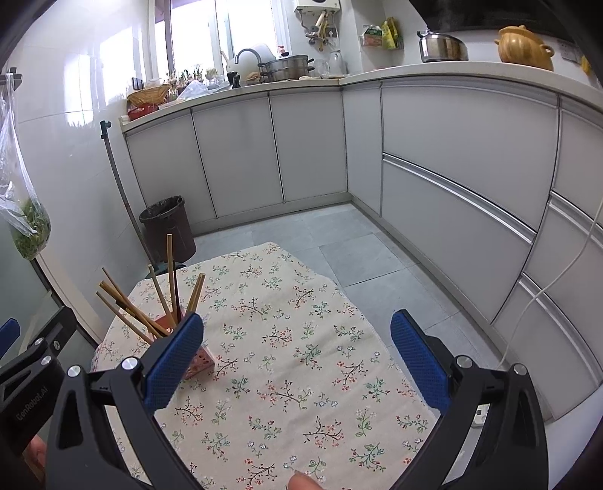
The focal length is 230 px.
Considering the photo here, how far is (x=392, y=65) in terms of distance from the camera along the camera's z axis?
3.783 ft

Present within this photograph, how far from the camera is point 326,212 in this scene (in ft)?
4.549

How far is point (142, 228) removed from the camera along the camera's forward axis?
1.029 metres

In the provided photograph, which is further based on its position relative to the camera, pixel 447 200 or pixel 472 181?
pixel 447 200

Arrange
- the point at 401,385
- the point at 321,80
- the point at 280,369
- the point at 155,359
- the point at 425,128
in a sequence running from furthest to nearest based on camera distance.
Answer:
the point at 321,80, the point at 425,128, the point at 280,369, the point at 401,385, the point at 155,359

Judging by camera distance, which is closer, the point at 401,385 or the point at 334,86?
the point at 401,385

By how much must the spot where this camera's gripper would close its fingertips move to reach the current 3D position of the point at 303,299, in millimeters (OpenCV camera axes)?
(12, 66, 348)

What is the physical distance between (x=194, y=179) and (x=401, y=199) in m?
1.033

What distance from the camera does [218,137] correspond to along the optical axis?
41.18 inches

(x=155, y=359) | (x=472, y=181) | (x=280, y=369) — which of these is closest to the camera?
(x=155, y=359)

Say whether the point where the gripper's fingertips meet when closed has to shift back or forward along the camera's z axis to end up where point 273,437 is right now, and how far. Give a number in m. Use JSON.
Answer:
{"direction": "forward", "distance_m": 0.121}

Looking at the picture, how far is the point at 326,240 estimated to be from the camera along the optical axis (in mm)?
1137

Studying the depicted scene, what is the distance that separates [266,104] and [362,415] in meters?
1.262

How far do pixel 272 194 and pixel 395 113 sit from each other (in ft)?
2.646

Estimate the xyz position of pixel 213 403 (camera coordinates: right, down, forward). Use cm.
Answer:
(-13.5, 25.0, 29.9)

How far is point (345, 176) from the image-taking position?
1.344 meters

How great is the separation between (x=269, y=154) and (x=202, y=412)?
117.5cm

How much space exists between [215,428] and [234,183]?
1162 millimetres

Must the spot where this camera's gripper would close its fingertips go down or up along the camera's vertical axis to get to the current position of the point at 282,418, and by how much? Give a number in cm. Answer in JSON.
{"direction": "down", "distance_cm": 21.2}

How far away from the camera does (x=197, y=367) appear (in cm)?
34.5

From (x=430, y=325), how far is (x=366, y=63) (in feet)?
5.208

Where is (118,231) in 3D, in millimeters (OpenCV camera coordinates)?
(-788, -78, 797)

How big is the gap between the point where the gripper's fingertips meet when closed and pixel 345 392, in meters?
0.260

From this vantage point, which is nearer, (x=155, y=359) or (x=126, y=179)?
(x=155, y=359)

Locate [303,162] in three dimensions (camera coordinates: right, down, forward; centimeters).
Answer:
(3.7, -48.7, 123.9)

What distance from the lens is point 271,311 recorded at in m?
0.457

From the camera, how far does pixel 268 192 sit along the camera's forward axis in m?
1.287
